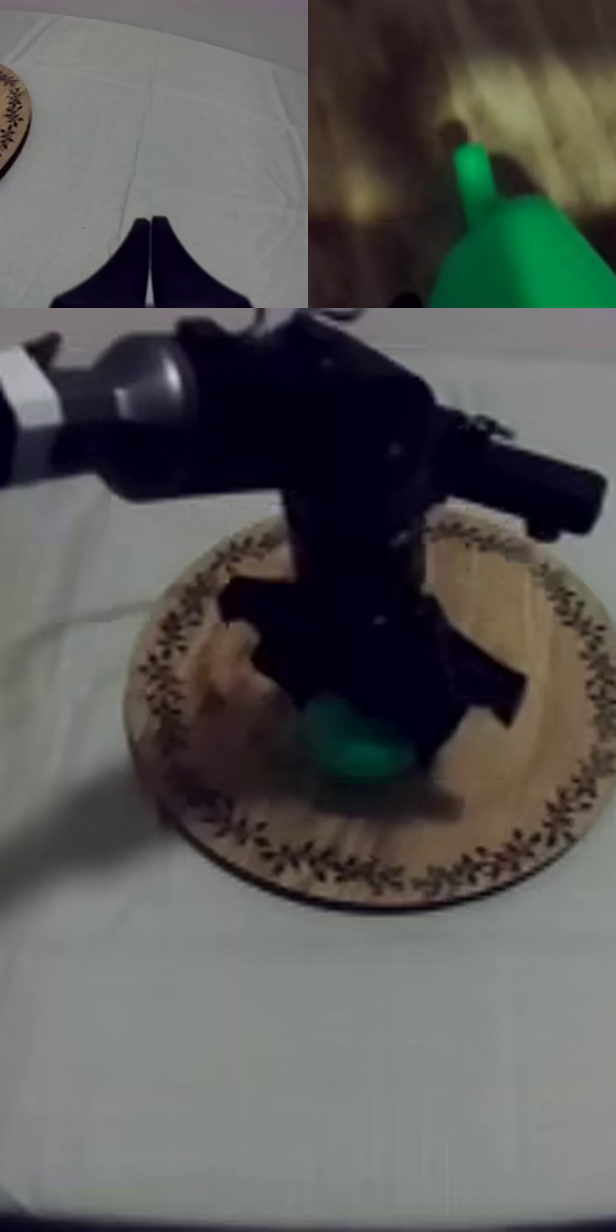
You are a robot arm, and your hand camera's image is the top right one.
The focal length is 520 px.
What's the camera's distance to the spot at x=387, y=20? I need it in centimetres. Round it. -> About 15 centimetres.
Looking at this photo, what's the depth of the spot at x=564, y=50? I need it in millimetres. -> About 152 millimetres.
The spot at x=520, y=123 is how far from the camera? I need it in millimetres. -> About 160 millimetres.
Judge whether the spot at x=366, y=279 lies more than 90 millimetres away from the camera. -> Yes.
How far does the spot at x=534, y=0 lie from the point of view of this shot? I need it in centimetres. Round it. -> About 15 centimetres.
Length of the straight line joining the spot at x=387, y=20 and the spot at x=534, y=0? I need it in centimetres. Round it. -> About 5 centimetres.
